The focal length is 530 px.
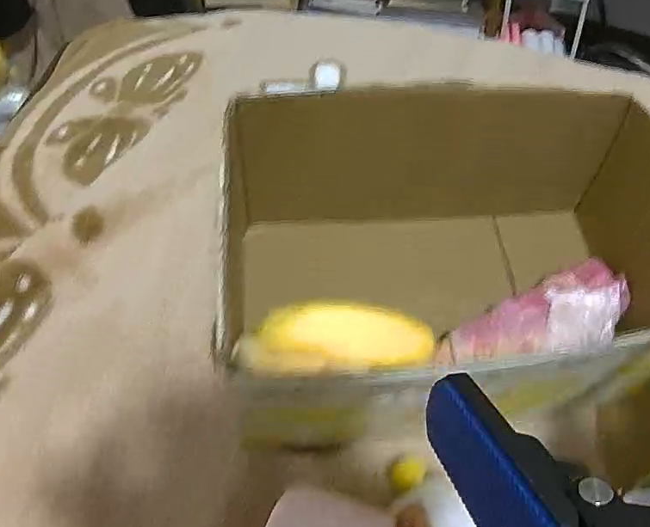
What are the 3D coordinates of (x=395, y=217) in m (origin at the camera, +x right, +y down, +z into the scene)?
(0.046, -0.029, 0.340)

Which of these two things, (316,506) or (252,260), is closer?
(316,506)

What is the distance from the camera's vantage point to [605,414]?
28.2 cm

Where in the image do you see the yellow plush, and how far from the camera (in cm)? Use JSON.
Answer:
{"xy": [342, 336], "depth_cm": 21.1}

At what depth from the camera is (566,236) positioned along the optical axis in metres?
0.34

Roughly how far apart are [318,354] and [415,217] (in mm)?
160

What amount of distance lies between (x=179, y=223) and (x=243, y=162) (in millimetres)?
84

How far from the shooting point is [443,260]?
1.082 feet

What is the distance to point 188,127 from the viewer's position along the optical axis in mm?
401

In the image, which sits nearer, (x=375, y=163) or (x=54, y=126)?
(x=375, y=163)

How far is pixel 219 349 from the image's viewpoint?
17.5 centimetres

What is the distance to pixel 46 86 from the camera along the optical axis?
48.2 cm

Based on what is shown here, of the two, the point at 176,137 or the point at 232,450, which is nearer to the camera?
the point at 232,450

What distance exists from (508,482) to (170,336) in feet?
0.81

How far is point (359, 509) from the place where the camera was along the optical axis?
210 millimetres

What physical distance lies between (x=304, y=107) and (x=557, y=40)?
112.1 centimetres

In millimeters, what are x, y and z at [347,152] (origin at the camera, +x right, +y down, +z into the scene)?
(13, -60, 286)

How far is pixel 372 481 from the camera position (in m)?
0.26
